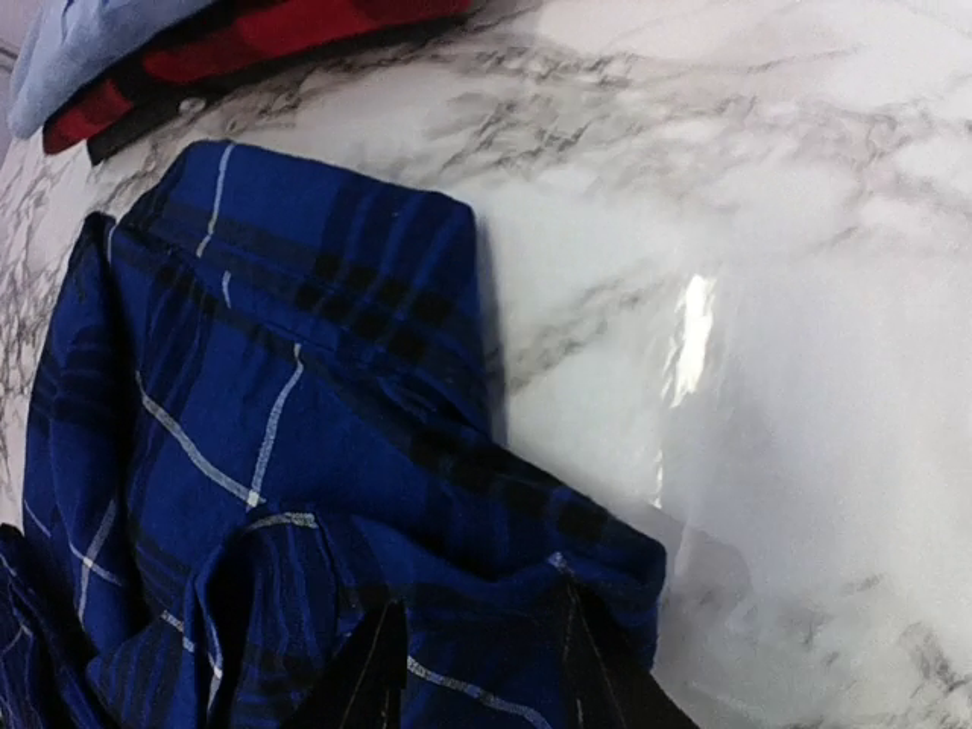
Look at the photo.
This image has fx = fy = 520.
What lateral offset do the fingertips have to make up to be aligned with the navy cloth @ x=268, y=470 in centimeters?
Left 5.4 cm
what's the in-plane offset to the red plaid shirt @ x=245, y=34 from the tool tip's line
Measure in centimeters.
Left 6.5 cm, up 11.9 cm
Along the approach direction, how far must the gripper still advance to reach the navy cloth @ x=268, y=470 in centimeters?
3.9 cm
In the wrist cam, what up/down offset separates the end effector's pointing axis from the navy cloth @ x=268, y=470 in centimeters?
Up 0.7 cm
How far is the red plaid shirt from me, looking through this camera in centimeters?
11.9 cm
